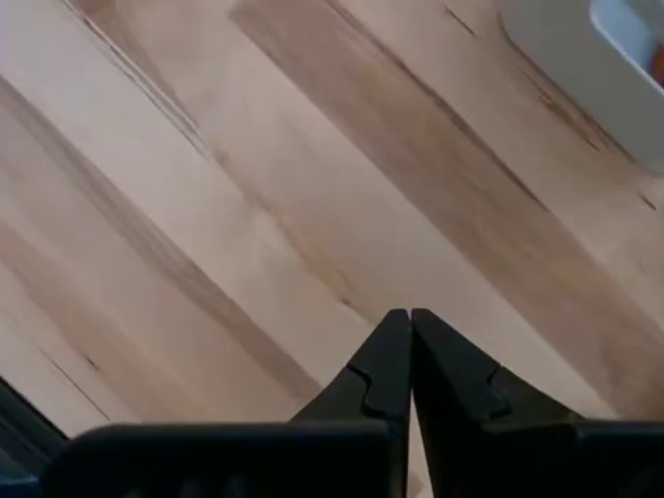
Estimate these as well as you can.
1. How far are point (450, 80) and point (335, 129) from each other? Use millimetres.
58 mm
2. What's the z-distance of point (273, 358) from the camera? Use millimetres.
207 mm
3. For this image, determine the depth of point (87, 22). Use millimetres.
205 mm
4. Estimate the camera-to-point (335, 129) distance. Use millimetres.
205 mm
